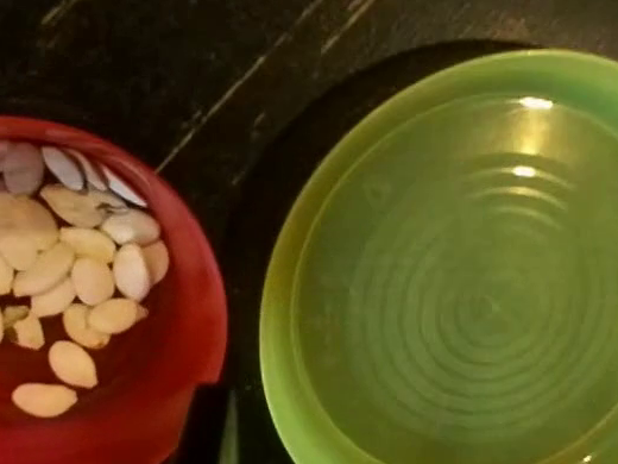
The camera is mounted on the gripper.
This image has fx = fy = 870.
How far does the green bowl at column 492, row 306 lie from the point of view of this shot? 32.3 centimetres
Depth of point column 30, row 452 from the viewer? 28.8 centimetres
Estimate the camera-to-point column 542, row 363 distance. 33.4 centimetres
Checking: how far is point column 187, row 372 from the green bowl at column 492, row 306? 11.6 centimetres
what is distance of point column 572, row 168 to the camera 31.6 centimetres
